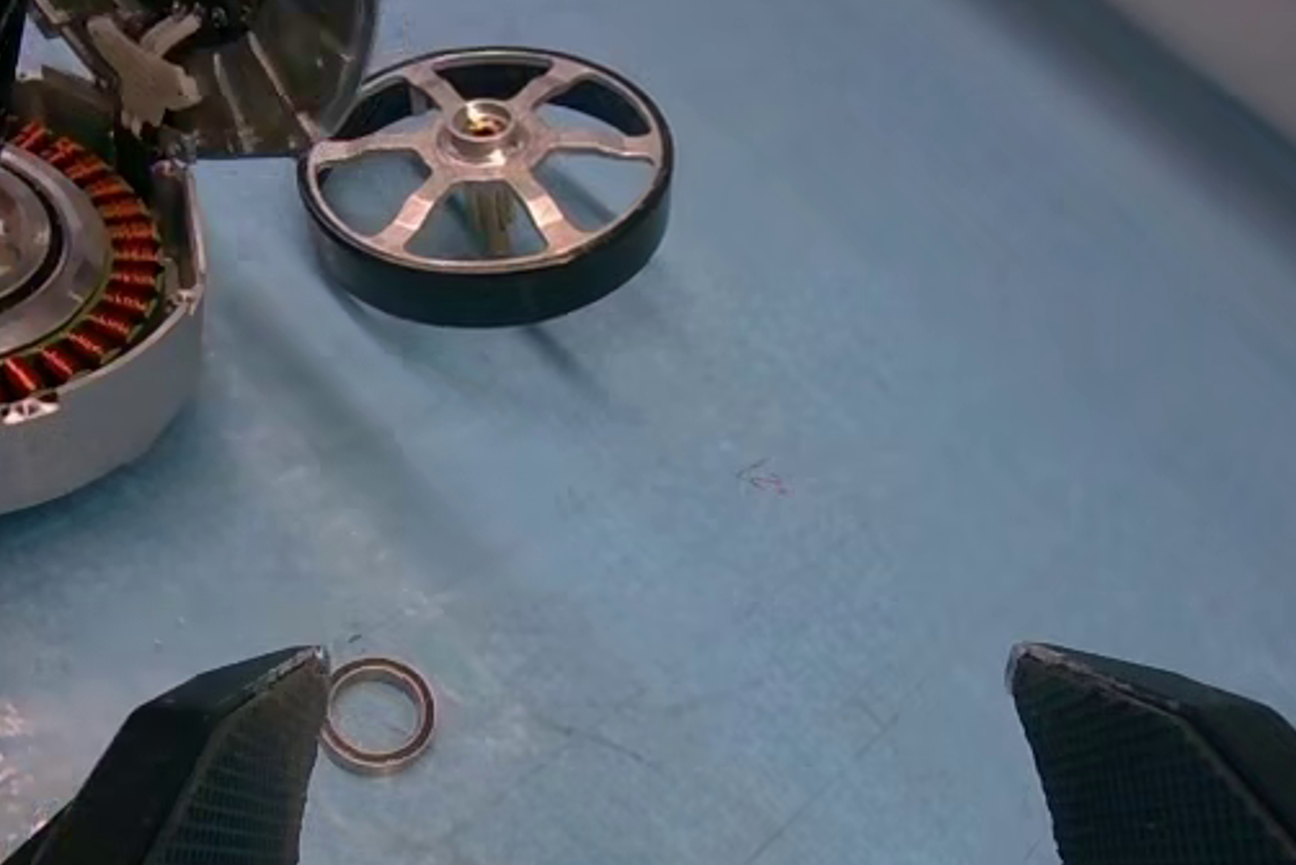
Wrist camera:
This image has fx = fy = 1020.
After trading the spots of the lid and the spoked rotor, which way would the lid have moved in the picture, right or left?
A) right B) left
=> A
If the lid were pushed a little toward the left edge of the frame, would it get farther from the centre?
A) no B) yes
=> B
